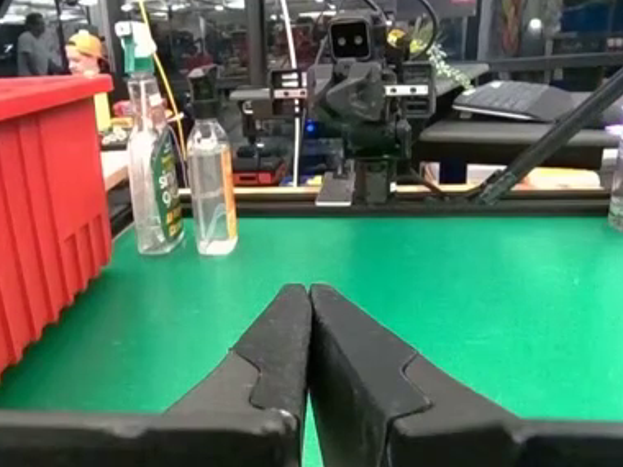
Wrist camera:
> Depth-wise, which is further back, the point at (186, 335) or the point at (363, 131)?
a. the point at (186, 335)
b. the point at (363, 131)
b
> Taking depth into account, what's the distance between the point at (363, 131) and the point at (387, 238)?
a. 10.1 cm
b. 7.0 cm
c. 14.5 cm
c
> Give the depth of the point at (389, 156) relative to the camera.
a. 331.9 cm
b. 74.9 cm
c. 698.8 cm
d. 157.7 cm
b
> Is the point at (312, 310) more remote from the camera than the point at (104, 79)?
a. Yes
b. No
b
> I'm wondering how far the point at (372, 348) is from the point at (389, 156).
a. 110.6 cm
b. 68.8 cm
b
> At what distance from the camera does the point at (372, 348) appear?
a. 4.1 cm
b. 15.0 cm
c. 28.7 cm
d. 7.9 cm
d
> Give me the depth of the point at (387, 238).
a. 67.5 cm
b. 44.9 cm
a
